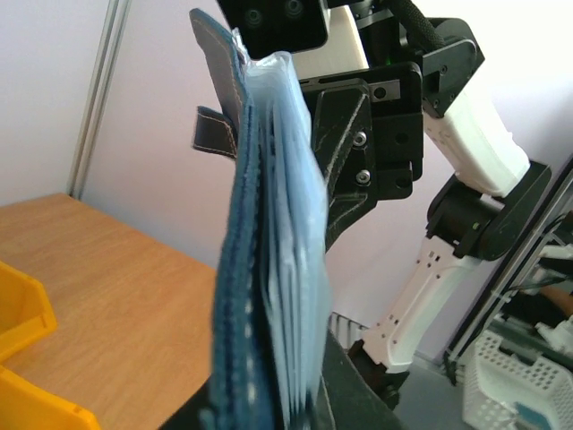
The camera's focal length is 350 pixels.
Input: How far does the surface at 509,242 lie from the point of view of this shot in millimetres? Number only.
Output: 424
Input: What's the distance from my viewpoint to the surface at 358,55 in millimetres? Number only.
Output: 177
Input: Tell me how far into the scene the surface at 284,172 sits, measured from the camera. In millimetres, please. Number only.
Output: 68
Input: The surface at 498,374 — depth in millimetres? Number only.
Output: 834
